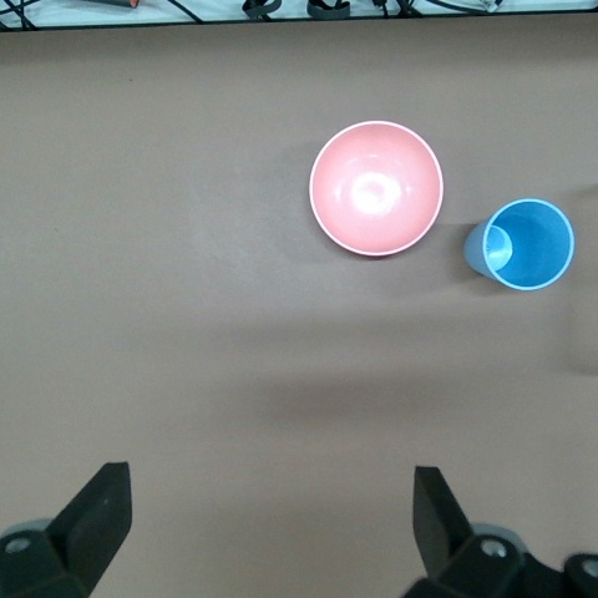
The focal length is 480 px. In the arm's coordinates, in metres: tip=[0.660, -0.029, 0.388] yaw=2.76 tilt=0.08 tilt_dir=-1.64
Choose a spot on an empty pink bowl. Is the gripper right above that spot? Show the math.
Empty pink bowl: at (378, 188)
Going straight down, the gripper lands at: (304, 340)
Gap right in the picture: about 0.082 m
Gap up in the picture: about 0.166 m
Picture right, in the arm's axes = (cos(yaw), sin(yaw)) = (cos(2.76), sin(2.76)) = (-0.928, 0.372)
Picture up, in the arm's axes = (-sin(yaw), cos(yaw)) = (-0.372, -0.928)
Move = gap right * picture right + gap up * picture up = 0.082 * (-0.928, 0.372) + 0.166 * (-0.372, -0.928) = (-0.138, -0.124) m
Goal = tip + move = (0.660, -0.029) + (-0.138, -0.124) = (0.522, -0.153) m
Length of the move = sqrt((-0.138)^2 + (-0.124)^2) = 0.186 m
Lined up (within 0.02 m)? 0.186 >= 0.02, so no
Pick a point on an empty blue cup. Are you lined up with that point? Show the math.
Empty blue cup: at (522, 244)
Going straight down, the gripper lands at: (304, 340)
Gap right in the picture: about 0.233 m
Gap up in the picture: about 0.103 m
Picture right, in the arm's axes = (cos(yaw), sin(yaw)) = (cos(2.76), sin(2.76)) = (-0.928, 0.372)
Picture up, in the arm's axes = (-sin(yaw), cos(yaw)) = (-0.372, -0.928)
Move = gap right * picture right + gap up * picture up = 0.233 * (-0.928, 0.372) + 0.103 * (-0.372, -0.928) = (-0.255, -0.009) m
Goal = tip + move = (0.660, -0.029) + (-0.255, -0.009) = (0.405, -0.038) m
Length of the move = sqrt((-0.255)^2 + (-0.009)^2) = 0.255 m
Lined up (within 0.02 m)? 0.255 >= 0.02, so no
